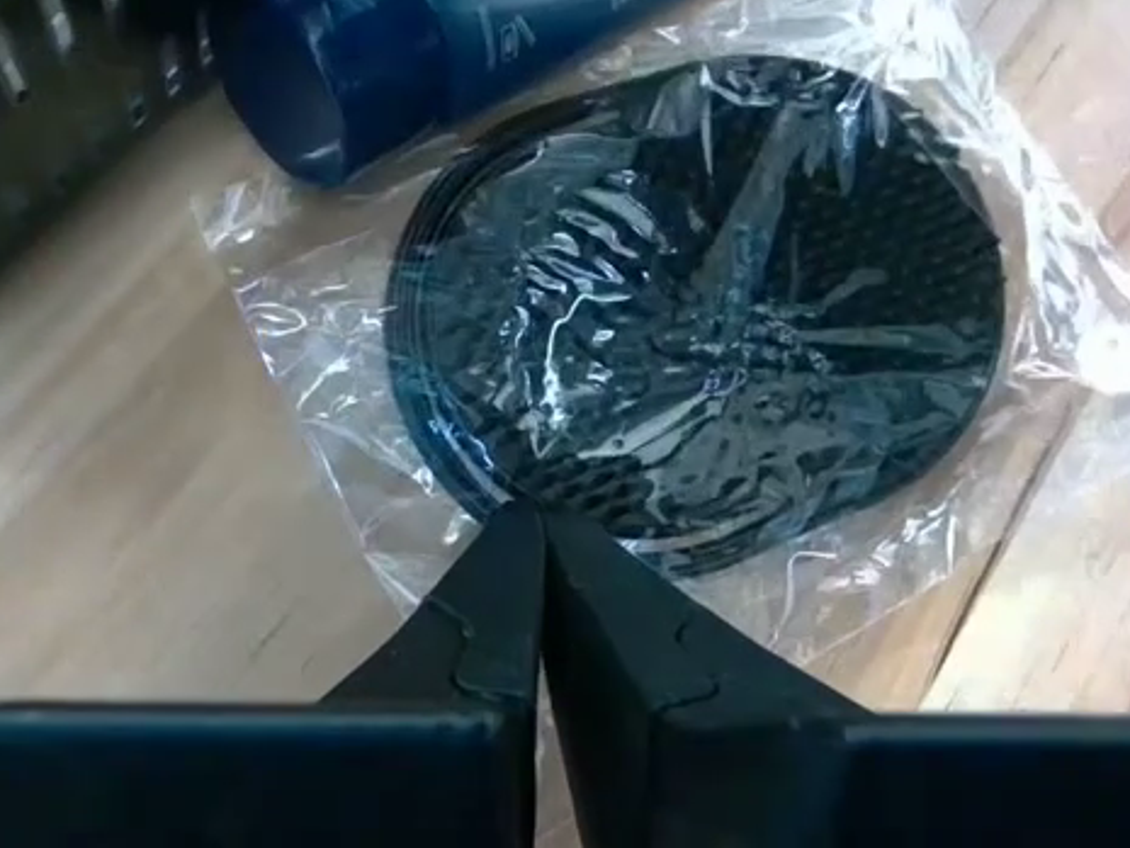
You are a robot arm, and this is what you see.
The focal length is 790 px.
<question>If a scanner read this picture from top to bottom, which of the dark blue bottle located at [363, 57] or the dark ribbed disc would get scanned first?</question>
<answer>the dark blue bottle</answer>
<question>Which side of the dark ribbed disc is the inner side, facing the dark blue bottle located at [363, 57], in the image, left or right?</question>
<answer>left</answer>
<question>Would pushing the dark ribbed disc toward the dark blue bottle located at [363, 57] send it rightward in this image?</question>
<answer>no</answer>
